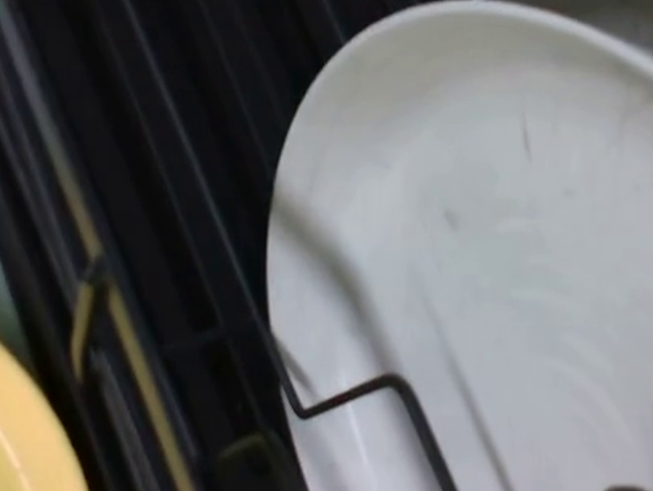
**Question:** What's the length of the vector from pixel (10, 259) to pixel (304, 369)?
1. 0.9 in
2. 1.9 in
3. 3.9 in
4. 0.4 in
**Answer:** 3.

**Question:** Taking pixel (304, 369) as the reference, how far behind it is pixel (10, 259) in depth?
1. 1.6 in
2. 0.5 in
3. 0.3 in
4. 0.9 in
**Answer:** 1.

**Question:** What distance separates pixel (289, 267) from the camera?
1. 6.9 in
2. 4.8 in
3. 9.9 in
**Answer:** 3.

**Question:** i need the depth for pixel (28, 307)
1. 47.6 in
2. 23.4 in
3. 11.5 in
4. 96.7 in
**Answer:** 3.

**Question:** distance camera pixel (28, 270)
1. 5.5 in
2. 11.3 in
3. 2.6 in
**Answer:** 2.

**Question:** Tell me the distance between pixel (28, 270) and pixel (28, 307).
**Answer:** 0.5 in

